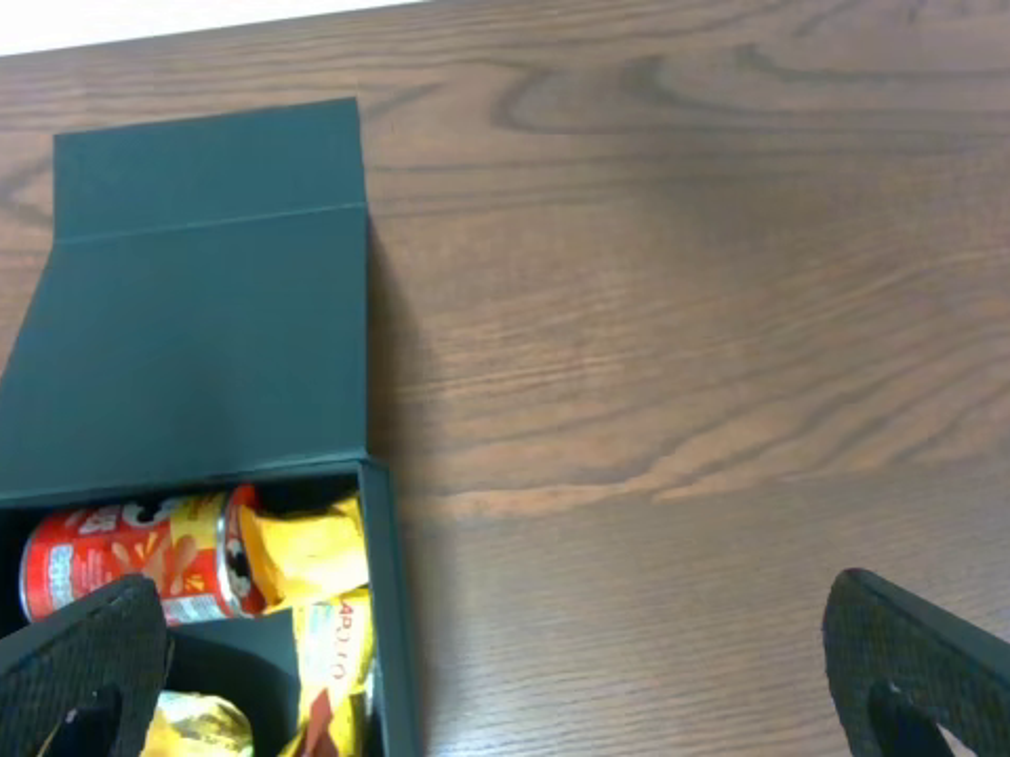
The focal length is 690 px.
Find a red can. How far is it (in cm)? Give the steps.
Location: (169, 539)
Endpoints: (20, 576), (244, 551)
Span in pixels = √((244 - 20)² + (576 - 551)²) = 225 px
Real span ≈ 10.6 cm
Depth = focal length × real span / span in pixels = 690 × 10.6 / 225 = 32.5 cm
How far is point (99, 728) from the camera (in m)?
0.084
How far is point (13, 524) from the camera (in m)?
0.347
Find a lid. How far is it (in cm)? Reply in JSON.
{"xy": [184, 379], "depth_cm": 35.9}
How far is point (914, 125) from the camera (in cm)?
44.5
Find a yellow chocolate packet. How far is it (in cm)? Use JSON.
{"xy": [333, 623], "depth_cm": 36.6}
